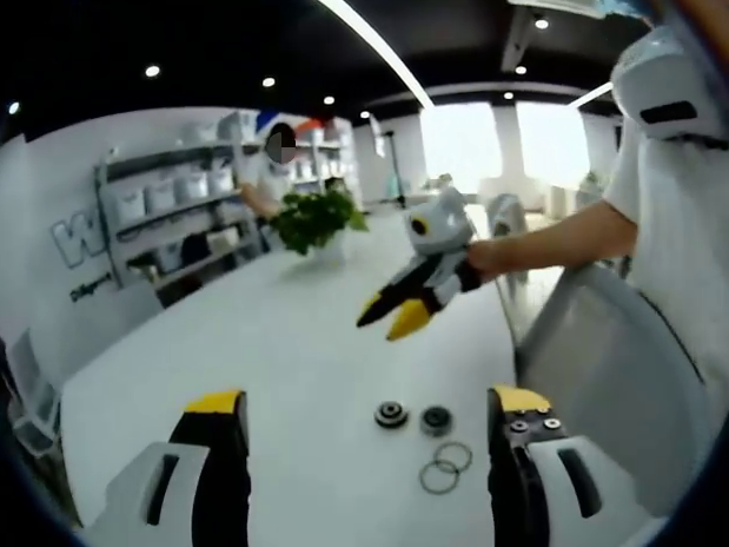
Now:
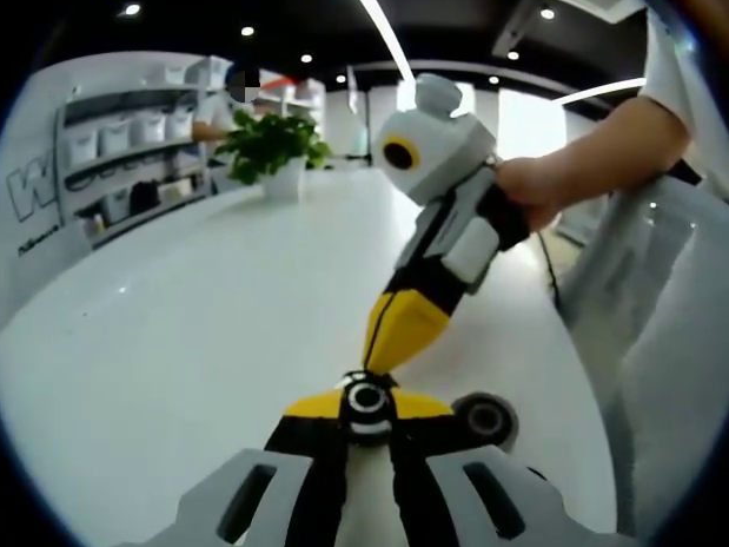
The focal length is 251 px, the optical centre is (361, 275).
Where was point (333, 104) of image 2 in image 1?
[361, 140]
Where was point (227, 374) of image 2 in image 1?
[325, 402]
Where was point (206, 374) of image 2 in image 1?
[313, 403]
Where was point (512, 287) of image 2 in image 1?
[487, 343]
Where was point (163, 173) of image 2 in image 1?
[209, 223]
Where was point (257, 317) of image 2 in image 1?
[335, 371]
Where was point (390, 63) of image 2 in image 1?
[408, 93]
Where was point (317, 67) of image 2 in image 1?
[340, 106]
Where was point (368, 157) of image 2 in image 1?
[399, 199]
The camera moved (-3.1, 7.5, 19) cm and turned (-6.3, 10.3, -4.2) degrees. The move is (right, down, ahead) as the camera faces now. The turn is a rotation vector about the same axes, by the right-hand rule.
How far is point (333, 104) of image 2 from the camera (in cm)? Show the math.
Same point in image 1: (361, 140)
Lens distortion: too large to triangulate
Estimated depth ≈ 436.3 cm
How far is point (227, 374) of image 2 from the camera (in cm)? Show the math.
Same point in image 1: (325, 402)
Lens distortion: too large to triangulate
Estimated depth ≈ 15.4 cm
